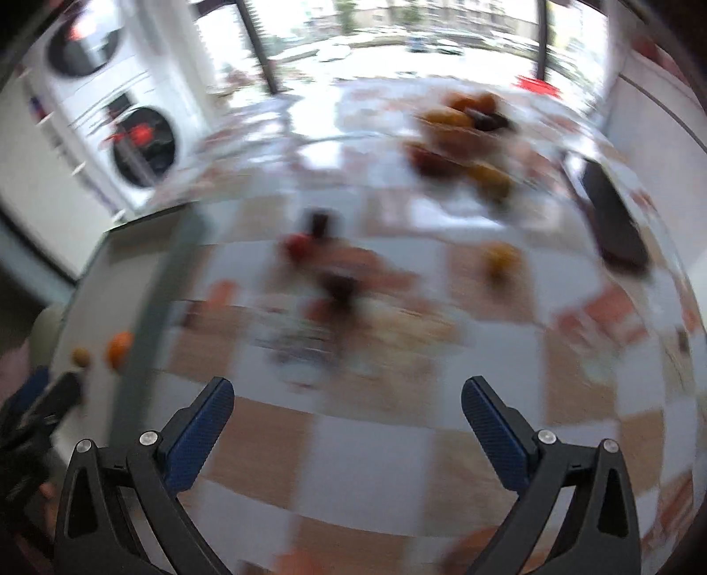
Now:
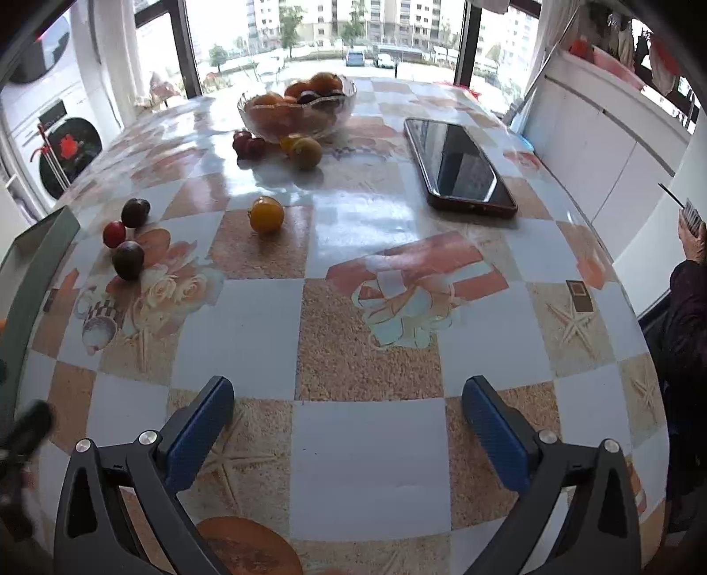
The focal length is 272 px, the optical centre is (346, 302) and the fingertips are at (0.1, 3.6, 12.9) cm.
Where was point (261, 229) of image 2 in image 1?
[493, 271]
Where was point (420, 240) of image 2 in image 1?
[603, 292]
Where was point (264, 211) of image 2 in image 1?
[504, 256]
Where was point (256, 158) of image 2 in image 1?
[441, 176]
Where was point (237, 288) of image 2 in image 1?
[489, 332]
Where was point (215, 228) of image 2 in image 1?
[438, 258]
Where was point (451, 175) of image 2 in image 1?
[610, 225]
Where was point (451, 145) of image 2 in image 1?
[600, 188]
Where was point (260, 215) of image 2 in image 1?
[503, 259]
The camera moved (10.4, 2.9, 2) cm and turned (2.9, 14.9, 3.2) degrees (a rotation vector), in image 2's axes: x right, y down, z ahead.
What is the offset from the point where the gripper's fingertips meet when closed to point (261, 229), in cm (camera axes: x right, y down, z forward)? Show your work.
Match in image 1: (493, 271)
Lens distortion: too large to triangulate
Estimated depth ≈ 15.3 cm
Right of the camera ≈ -5.1 cm
Down from the camera ≈ -4.3 cm
Offset = (right, down, depth) - fingertips = (-5.1, -4.3, 15.3) - (0.1, 3.6, 12.9) = (-5.2, -7.9, 2.4) cm
Between the fingers? no
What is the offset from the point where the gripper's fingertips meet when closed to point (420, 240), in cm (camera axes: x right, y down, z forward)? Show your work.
Match in image 1: (603, 292)
Lens distortion: too large to triangulate
Estimated depth ≈ 15.9 cm
Right of the camera ≈ 4.5 cm
Down from the camera ≈ -3.8 cm
Offset = (right, down, depth) - fingertips = (4.5, -3.8, 15.9) - (0.1, 3.6, 12.9) = (4.4, -7.4, 3.0) cm
Between the fingers? no
